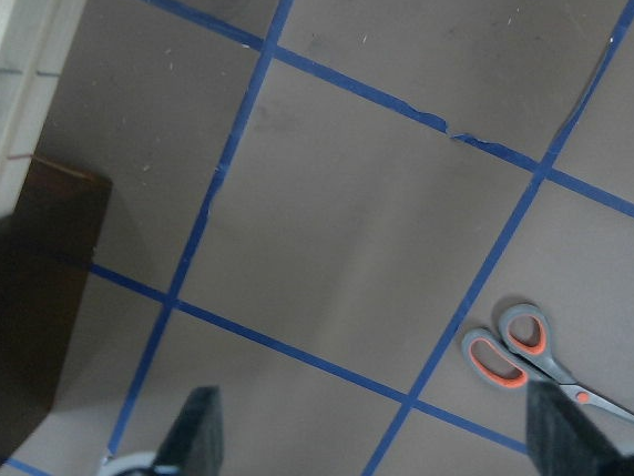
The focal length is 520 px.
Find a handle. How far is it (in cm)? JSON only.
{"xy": [479, 334], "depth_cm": 44.9}
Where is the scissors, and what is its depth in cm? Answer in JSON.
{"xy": [533, 348], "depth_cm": 44.9}
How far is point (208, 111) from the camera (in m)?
0.419
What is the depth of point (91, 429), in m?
0.510
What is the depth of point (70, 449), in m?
0.519
